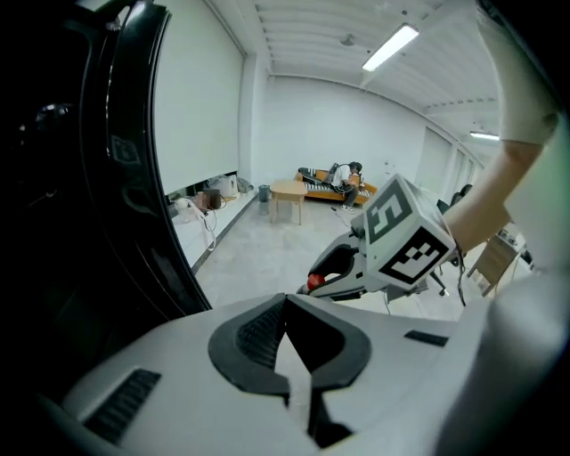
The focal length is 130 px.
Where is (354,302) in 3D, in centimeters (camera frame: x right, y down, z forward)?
(54.5, 56.3, 88.6)

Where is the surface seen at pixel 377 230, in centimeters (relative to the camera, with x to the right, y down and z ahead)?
(8.5, 0.1, 10.8)

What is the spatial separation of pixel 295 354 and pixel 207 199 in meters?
1.360

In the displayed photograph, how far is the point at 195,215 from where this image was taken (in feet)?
3.301

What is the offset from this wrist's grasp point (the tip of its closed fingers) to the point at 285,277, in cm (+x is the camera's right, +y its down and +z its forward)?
(0.6, 35.1, 97.5)

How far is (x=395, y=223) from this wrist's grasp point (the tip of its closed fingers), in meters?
0.101

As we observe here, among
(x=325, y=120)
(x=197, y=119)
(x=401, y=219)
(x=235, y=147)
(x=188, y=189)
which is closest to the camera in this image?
(x=401, y=219)

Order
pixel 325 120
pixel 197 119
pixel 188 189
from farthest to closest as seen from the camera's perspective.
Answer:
pixel 325 120 > pixel 188 189 > pixel 197 119

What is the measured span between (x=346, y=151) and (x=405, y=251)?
11.354 feet

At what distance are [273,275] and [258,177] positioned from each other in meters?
2.139

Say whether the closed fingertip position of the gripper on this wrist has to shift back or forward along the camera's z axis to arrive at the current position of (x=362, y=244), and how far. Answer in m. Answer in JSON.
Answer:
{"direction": "forward", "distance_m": 0.042}

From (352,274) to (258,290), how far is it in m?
0.942

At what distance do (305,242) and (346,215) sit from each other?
1.272 m

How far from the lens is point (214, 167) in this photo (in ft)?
4.561

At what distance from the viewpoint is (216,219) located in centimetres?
128.3

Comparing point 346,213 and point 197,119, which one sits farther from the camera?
point 346,213

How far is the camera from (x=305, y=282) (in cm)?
104.8

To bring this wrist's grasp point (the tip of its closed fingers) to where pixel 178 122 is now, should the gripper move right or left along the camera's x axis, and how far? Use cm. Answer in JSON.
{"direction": "left", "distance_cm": 83.1}

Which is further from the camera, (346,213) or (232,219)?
(346,213)

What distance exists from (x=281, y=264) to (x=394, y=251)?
1.182 m

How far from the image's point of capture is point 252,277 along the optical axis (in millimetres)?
1056

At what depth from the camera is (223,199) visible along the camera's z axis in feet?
4.484

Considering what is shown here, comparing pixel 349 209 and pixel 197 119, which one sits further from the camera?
pixel 349 209

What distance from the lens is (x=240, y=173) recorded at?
2.137 metres

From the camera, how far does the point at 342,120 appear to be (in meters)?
2.369

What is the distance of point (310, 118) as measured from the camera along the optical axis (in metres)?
2.392

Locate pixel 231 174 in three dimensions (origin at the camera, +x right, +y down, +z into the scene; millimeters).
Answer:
(-823, -863, 1939)
